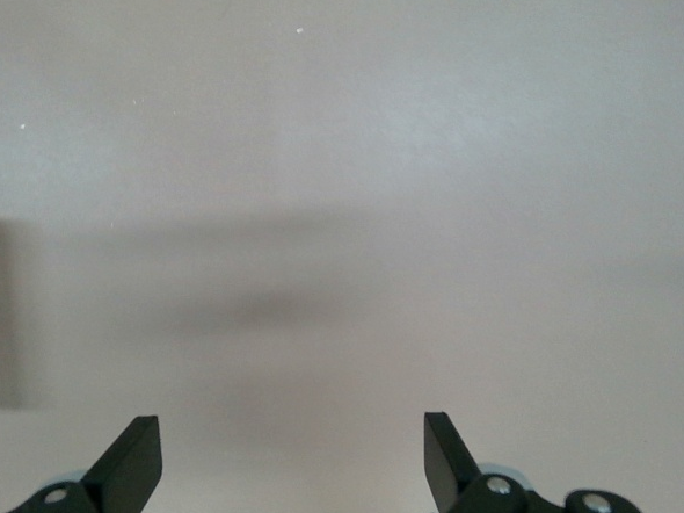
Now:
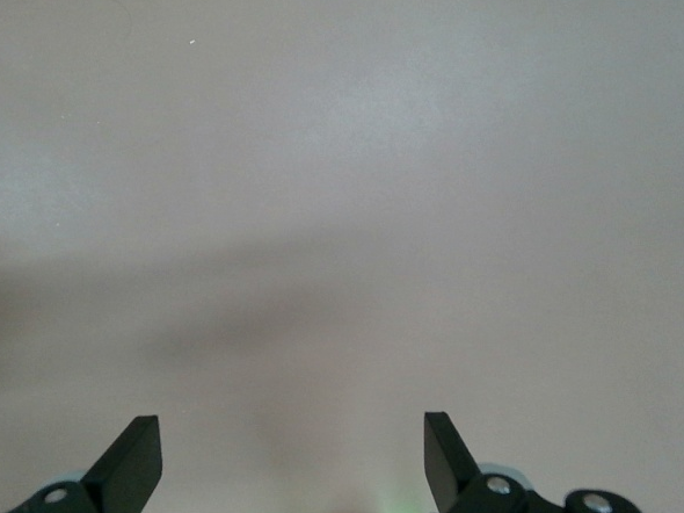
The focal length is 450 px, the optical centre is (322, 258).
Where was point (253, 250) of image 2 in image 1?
[335, 284]
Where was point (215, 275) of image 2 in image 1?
[286, 307]
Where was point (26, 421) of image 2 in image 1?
[47, 440]
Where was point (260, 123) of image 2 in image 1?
[367, 136]
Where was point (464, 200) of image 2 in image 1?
[599, 257]
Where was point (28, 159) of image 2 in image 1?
[88, 147]
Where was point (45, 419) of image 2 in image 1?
[69, 441]
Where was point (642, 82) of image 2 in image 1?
out of view
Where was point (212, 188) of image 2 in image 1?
[298, 206]
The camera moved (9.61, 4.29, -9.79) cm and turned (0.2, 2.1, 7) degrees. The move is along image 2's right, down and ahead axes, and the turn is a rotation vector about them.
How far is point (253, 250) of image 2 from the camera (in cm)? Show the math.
In image 1: (335, 284)
Lens distortion: small
With the camera's turn undone = (335, 284) rotated by (-0.2, -2.1, -7) degrees = (322, 285)
Parallax in x = 322 - 253 = 69 px
Pixels from centre = 322 - 322 = 0 px
Depth = (focal length × move right - pixels from centre × move ahead) / parallax = (450 × 9.61 - 0 × (-9.79)) / 69 = (4324.5 - 0) / 69 = 4324.5 / 69 = 62.7 cm
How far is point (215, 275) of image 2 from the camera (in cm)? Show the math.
In image 1: (286, 307)
Lens distortion: small
With the camera's turn undone = (286, 307) rotated by (-0.2, -2.1, -7) degrees = (276, 314)
Parallax in x = 276 - 215 = 61 px
Pixels from centre = 276 - 322 = -46 px
Depth = (focal length × move right - pixels from centre × move ahead) / parallax = (450 × 9.61 - (-46) × (-9.79)) / 61 = (4324.5 - 450.34) / 61 = 3874.16 / 61 = 63.5 cm
